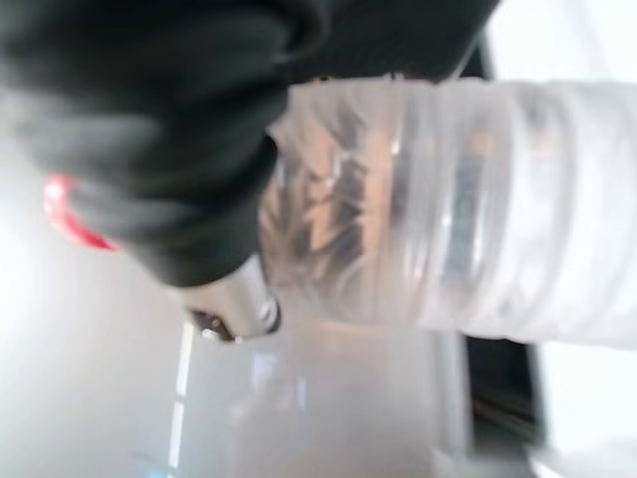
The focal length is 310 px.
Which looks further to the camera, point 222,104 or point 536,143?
point 536,143

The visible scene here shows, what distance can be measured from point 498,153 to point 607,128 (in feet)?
0.101

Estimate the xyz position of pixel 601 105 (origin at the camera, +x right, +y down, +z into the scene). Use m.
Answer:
(0.082, -0.041, 0.086)

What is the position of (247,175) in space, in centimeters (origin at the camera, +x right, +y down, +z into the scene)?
(-1.2, -1.6, 6.6)

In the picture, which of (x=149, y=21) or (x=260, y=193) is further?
(x=260, y=193)

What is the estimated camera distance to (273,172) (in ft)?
0.255

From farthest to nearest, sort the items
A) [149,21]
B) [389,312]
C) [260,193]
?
[389,312] > [260,193] > [149,21]

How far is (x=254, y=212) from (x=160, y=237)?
0.073 ft

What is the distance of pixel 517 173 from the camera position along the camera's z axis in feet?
0.283

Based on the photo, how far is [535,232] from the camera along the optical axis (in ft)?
0.305

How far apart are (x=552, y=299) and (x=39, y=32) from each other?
0.124 meters

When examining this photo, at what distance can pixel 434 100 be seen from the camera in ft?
0.320

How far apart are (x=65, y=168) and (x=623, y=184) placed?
13.6 cm

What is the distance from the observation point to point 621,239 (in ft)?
0.307

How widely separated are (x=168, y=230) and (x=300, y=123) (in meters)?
0.059

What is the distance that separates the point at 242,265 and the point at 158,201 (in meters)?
0.030

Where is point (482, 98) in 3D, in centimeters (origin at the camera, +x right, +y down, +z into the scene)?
(5.3, -4.7, 9.5)

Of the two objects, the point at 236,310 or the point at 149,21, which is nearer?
the point at 149,21

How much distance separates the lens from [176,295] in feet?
0.283

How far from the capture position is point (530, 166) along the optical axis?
0.086 metres

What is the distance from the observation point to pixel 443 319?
103 mm

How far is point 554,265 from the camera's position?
87 mm

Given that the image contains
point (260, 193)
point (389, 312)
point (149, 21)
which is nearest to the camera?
point (149, 21)
